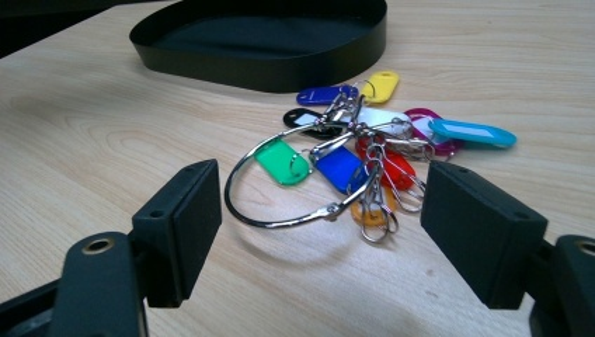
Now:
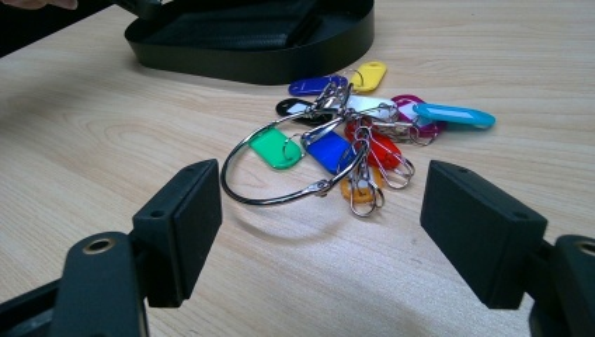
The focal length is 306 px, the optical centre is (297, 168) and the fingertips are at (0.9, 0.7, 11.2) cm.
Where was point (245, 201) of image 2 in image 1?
[250, 222]
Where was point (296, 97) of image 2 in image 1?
[305, 107]
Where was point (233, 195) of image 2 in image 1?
[237, 215]
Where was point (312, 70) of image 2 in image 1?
[321, 79]
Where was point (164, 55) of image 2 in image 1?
[169, 59]
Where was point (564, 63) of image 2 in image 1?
[589, 78]
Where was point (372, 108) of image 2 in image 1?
[385, 123]
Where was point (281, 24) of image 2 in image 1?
[290, 30]
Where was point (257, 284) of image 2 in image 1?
[260, 313]
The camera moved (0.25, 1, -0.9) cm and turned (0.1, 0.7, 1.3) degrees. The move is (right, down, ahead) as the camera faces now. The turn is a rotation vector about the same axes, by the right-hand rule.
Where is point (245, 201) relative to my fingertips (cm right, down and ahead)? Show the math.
Same point in image 1: (250, 222)
Lens distortion: small
With the camera's turn undone = (250, 222) rotated by (-0.1, -0.7, -1.3) degrees = (247, 224)
Parallax in y = 224 - 201 = 23 px
Pixels from centre = 224 - 168 = 56 px
Depth = (focal length × move down - pixels from centre × move ahead) / parallax = (306 × 1 - 56 × (-0.9)) / 23 = (306 - (-50.4)) / 23 = 356.4 / 23 = 15.5 cm
Right of the camera = (x - centre x) × depth / focal length = (245 - 297) × 15.5 / 306 = -2.6 cm
Down from the camera = (y - centre y) × depth / focal length = (201 - 168) × 15.5 / 306 = 1.7 cm
From the fingertips = (right, down, depth) - fingertips = (-2.6, 1.7, 15.5) - (0.9, 0.7, 11.2) = (-3.5, 1.0, 4.3) cm
Between the fingers? no
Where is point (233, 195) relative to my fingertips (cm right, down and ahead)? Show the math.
Same point in image 1: (237, 215)
Lens distortion: small
With the camera's turn undone = (237, 215) rotated by (-0.1, -0.7, -1.3) degrees = (234, 217)
Parallax in y = 217 - 195 = 22 px
Pixels from centre = 217 - 168 = 49 px
Depth = (focal length × move down - pixels from centre × move ahead) / parallax = (306 × 1 - 49 × (-0.9)) / 22 = (306 - (-44.1)) / 22 = 350.1 / 22 = 15.9 cm
Right of the camera = (x - centre x) × depth / focal length = (233 - 297) × 15.9 / 306 = -3.3 cm
Down from the camera = (y - centre y) × depth / focal length = (195 - 168) × 15.9 / 306 = 1.4 cm
From the fingertips = (right, down, depth) - fingertips = (-3.3, 1.4, 15.9) - (0.9, 0.7, 11.2) = (-4.2, 0.7, 4.7) cm
Between the fingers? no
